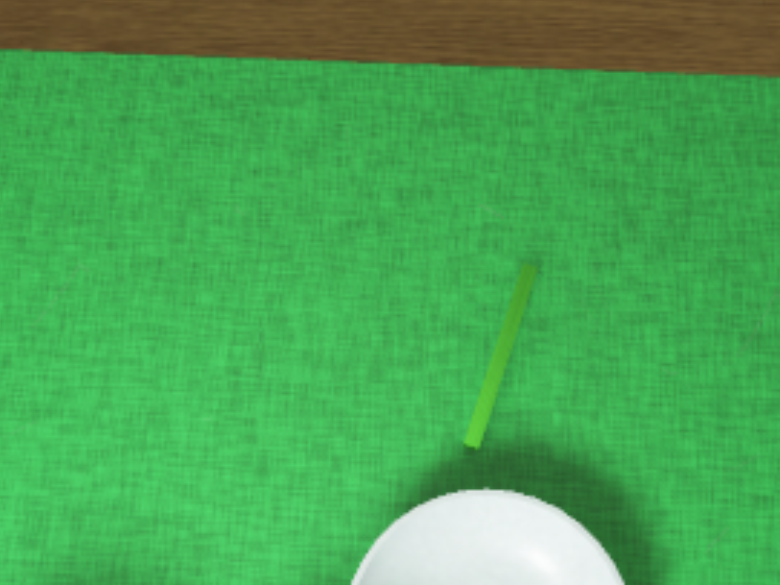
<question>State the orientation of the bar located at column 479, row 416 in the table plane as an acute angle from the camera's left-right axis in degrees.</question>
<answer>71</answer>
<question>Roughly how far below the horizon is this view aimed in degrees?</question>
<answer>71</answer>
